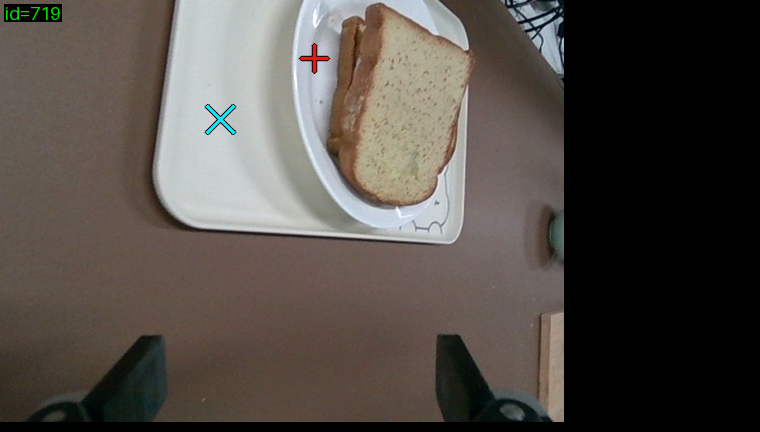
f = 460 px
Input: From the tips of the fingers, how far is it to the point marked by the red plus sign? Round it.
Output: 10 inches
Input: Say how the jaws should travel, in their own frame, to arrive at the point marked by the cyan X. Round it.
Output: Left by 2 inches, up by 3 inches, forward by 5 inches
